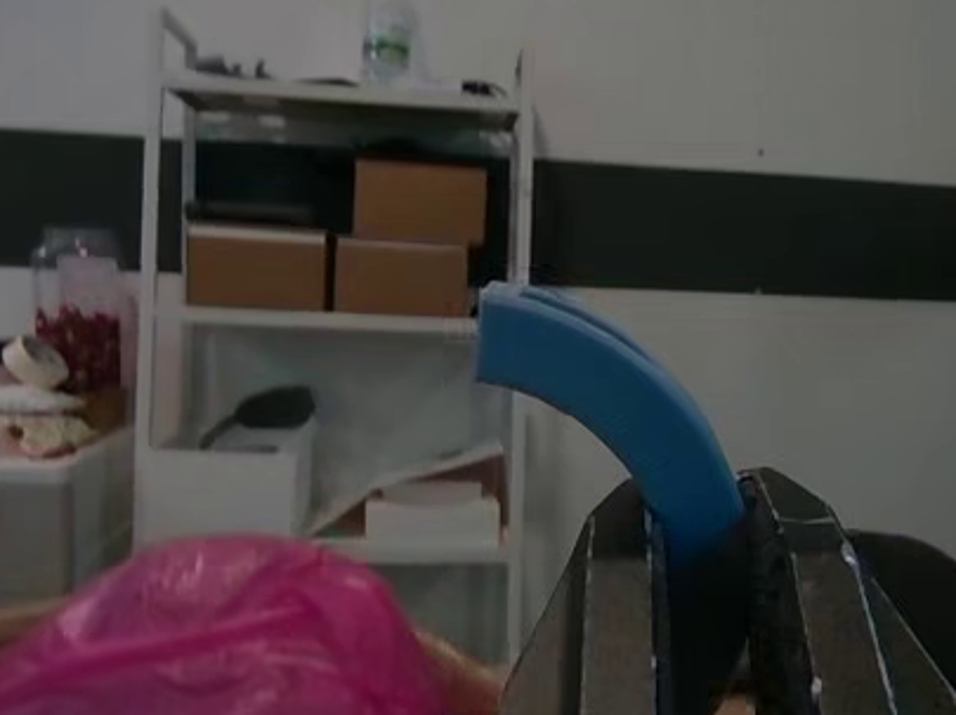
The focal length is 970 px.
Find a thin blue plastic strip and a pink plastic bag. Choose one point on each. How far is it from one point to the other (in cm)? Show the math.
Thin blue plastic strip: pixel (544, 352), depth: about 9.2 cm
Pink plastic bag: pixel (230, 706), depth: about 19.3 cm
Difference in the image plane: about 9.8 cm
Depth difference = 19.3 - 9.2 = 10.1 cm
Total distance = sqrt(difference in the image plane^2 + depth difference^2) = sqrt(9.8^2 + 10.1^2) = 14.1 cm
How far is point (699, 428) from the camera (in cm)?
9.2
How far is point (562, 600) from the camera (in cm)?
8.6
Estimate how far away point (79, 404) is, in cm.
124.1
